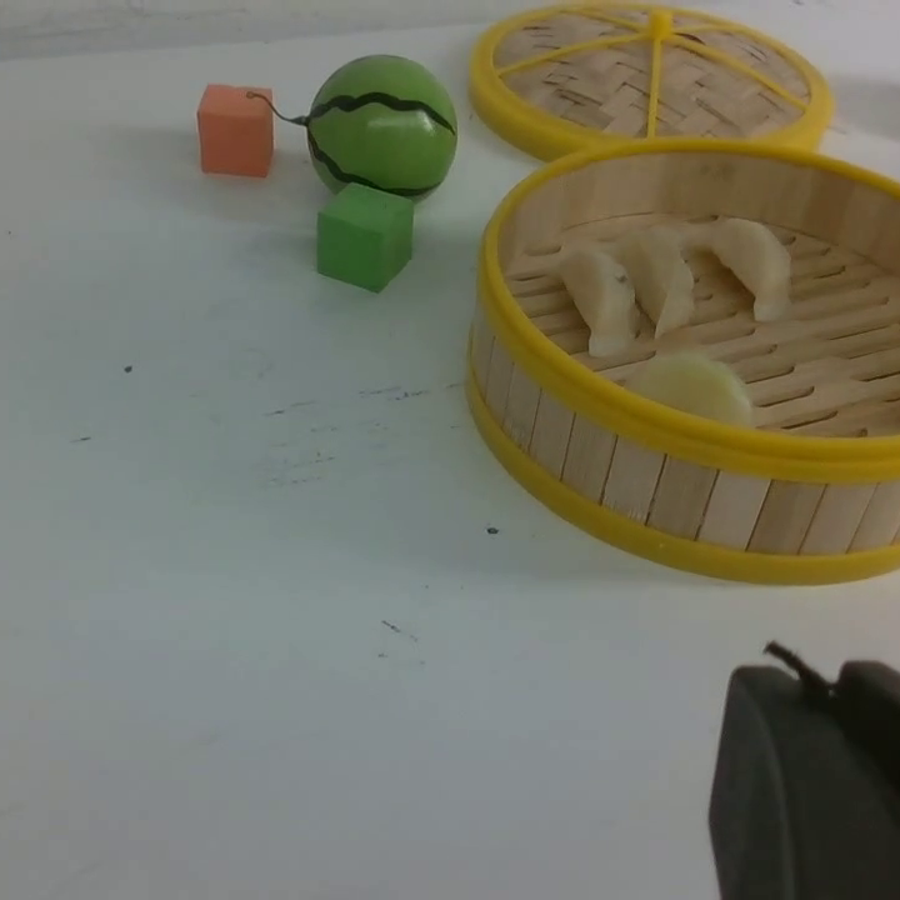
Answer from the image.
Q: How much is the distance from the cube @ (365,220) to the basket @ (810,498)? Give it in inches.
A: 9.6 inches
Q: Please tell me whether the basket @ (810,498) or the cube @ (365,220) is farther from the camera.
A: the cube
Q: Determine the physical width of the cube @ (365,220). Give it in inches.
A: 1.9 inches
